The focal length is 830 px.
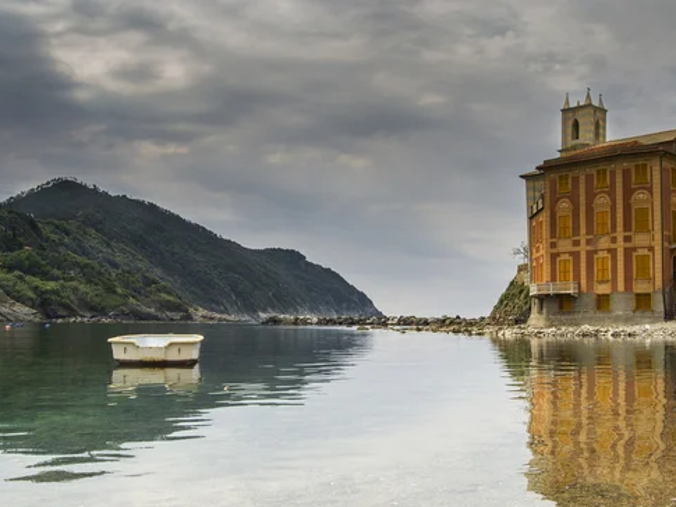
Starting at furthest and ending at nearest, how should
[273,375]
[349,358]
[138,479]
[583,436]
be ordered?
[349,358] > [273,375] > [583,436] > [138,479]

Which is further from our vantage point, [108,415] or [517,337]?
[517,337]

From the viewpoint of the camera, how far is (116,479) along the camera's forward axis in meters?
13.1

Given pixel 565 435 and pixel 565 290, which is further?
pixel 565 290

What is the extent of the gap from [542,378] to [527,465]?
1708 cm

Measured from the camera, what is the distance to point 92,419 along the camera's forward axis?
67.6 ft

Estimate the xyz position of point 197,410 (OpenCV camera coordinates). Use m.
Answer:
(-3.81, 4.25, 22.58)

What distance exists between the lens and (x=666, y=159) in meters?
70.2

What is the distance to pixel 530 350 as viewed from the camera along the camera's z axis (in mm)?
49069

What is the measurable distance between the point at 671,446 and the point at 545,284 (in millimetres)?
60619

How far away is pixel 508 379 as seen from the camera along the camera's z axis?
3049 centimetres

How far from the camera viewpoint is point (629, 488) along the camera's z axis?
11315 millimetres

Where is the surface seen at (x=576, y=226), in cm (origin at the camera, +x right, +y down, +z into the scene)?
(2119, -242, 7342)

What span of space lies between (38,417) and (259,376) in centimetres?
1397

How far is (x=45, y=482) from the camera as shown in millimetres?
12973

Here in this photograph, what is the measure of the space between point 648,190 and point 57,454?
63.2 metres

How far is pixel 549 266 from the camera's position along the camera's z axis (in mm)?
74892

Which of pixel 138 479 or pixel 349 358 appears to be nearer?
pixel 138 479

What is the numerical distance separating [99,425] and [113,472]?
6.18 meters

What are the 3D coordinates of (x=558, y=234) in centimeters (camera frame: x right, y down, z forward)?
(1988, -170, 7457)

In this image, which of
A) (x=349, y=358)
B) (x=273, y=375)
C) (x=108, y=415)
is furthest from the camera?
(x=349, y=358)

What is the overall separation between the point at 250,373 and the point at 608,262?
1741 inches

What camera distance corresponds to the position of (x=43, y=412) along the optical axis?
2204 cm
